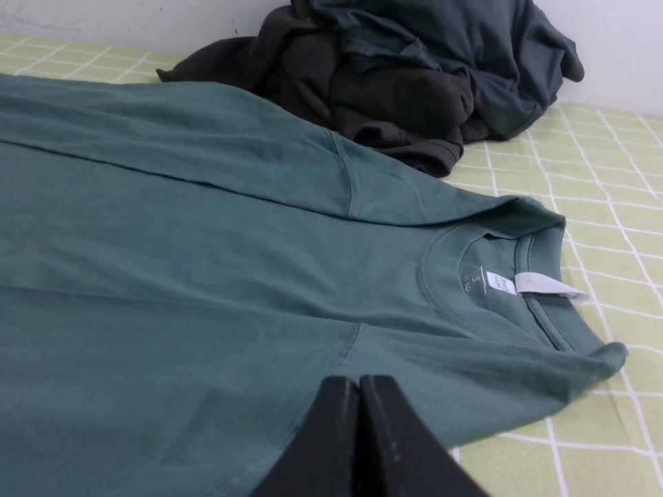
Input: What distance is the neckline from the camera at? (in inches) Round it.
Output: 16
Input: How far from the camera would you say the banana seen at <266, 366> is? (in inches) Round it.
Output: not in view
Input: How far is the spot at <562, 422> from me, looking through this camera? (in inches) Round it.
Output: 12
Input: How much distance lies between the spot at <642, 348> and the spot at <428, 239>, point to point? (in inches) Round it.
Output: 6
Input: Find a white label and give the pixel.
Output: <550, 285>
